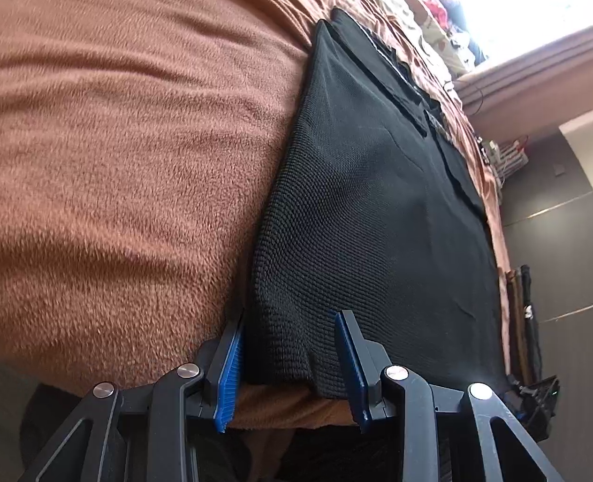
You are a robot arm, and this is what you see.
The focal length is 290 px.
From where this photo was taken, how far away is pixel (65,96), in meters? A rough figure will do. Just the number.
0.08
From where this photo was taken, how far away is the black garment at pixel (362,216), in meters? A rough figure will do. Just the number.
0.19
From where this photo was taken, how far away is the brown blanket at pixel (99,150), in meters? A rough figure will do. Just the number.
0.09
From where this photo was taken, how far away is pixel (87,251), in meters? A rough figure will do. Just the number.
0.08
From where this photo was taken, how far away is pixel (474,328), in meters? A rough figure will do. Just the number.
0.31
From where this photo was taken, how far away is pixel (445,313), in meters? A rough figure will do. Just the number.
0.25
